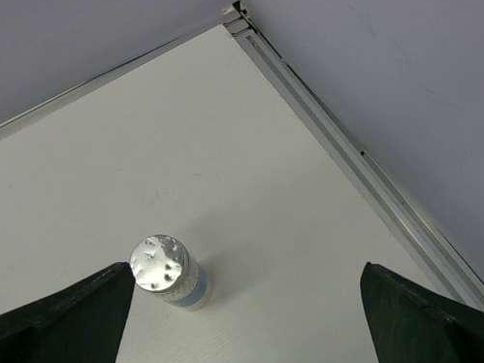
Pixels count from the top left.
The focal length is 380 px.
If the hand keeps moving straight where it points, how far until the fingertips are level with the silver-capped jar in cm? Answer in a sentence. It's 12.1 centimeters.
On which side, left or right, of the fingers is the silver-capped jar? Tell me briefly. Left for the silver-capped jar.
